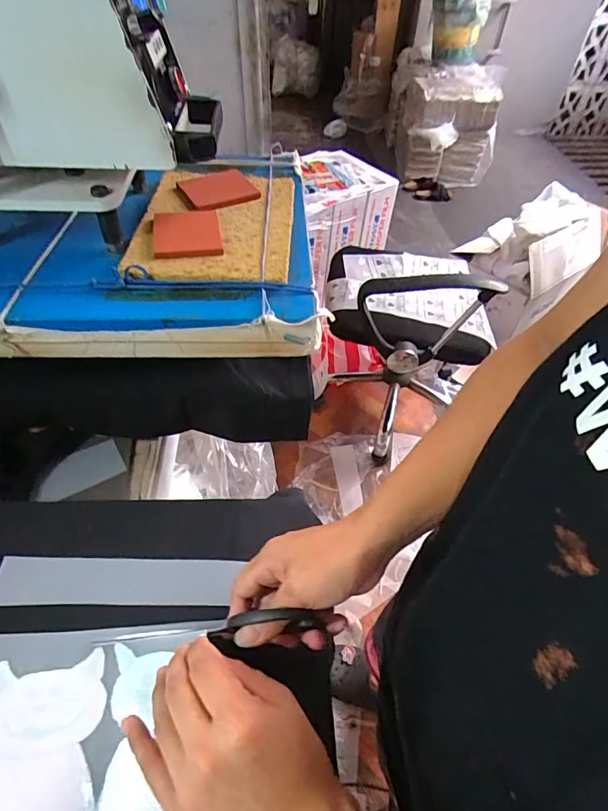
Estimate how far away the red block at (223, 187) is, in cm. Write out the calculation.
Edge pixels: (183, 198), (253, 183)
Real size ≈ 9.4 cm
Apparent size = √((253 − 183)² + (198 − 183)²) = 72 px
Focal length ≈ 450 px
Distance from the camera = focal length × real size ÷ apparent size = 450 × 9.4 ÷ 72 = 58.8 cm
